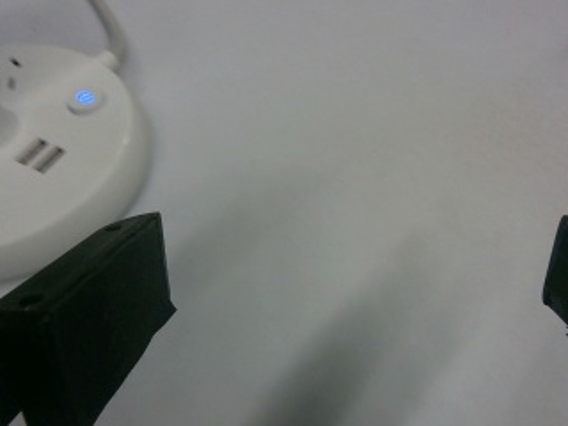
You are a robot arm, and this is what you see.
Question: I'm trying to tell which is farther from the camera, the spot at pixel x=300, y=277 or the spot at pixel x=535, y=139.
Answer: spot at pixel x=535, y=139

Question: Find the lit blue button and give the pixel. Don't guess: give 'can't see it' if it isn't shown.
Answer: x=82, y=98

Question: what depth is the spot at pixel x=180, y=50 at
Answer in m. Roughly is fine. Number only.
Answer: 0.25

